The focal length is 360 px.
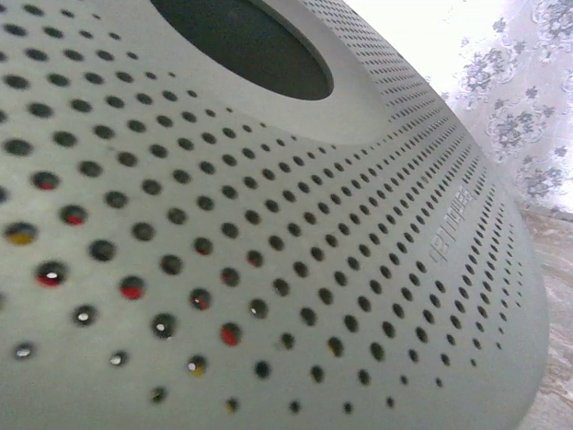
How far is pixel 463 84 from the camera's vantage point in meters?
0.425

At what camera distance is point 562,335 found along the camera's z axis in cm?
33.7

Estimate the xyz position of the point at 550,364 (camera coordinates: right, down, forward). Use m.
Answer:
(0.241, 0.136, 0.322)

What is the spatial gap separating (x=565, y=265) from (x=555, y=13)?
10.51 inches

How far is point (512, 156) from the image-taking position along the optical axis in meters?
0.456

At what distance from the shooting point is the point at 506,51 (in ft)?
1.274

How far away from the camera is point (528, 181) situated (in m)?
0.468

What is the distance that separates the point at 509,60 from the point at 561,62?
4.9cm

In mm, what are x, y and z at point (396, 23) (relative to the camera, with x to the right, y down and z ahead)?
(128, -221, 411)

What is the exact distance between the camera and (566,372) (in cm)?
31.1

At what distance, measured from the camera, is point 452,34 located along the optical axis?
39.8 centimetres

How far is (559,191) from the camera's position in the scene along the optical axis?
18.17 inches

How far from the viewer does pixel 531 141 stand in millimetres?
436

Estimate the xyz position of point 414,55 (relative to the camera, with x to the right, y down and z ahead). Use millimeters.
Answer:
(153, -191, 426)
